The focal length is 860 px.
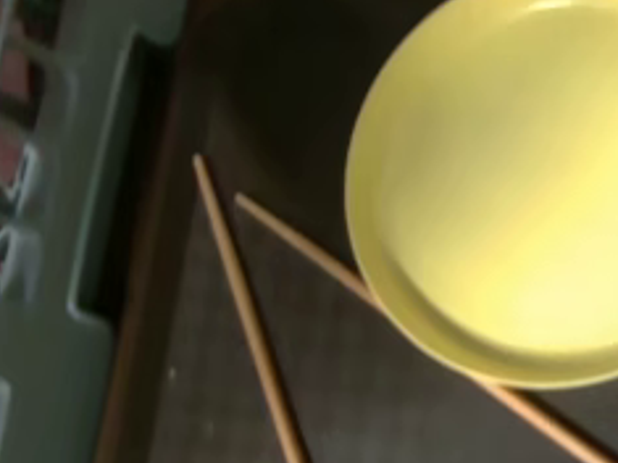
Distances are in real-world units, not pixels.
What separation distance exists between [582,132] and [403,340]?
0.120 metres

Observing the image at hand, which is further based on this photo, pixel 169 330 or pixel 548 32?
pixel 169 330

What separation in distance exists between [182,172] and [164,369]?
0.102 metres

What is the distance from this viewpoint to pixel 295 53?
44.7 cm

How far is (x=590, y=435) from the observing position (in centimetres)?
32.9

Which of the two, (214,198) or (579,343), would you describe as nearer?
(579,343)

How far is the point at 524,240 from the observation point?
1.187 feet

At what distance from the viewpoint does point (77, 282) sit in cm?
44.2

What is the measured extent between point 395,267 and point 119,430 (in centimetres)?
16.7

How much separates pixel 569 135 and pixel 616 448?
13.5 centimetres

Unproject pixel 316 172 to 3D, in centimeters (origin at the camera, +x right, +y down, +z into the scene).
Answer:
(0.6, -2.8, 42.4)

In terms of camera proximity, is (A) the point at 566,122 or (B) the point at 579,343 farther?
(A) the point at 566,122

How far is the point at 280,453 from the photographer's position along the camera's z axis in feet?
1.299

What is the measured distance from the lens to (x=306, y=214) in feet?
1.380

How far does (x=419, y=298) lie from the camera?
37.7 cm

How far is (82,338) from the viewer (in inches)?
17.40

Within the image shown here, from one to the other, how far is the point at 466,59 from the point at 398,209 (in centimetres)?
7.5

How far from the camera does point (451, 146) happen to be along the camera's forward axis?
388mm

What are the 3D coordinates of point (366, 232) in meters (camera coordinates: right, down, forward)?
(0.027, 0.001, 0.388)

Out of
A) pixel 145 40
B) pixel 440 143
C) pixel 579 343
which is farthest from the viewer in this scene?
pixel 145 40

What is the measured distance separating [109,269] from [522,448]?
234mm

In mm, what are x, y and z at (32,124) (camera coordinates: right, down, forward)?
(-124, -48, 426)

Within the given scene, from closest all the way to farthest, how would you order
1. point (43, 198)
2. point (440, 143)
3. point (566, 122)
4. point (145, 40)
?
point (566, 122) → point (440, 143) → point (43, 198) → point (145, 40)
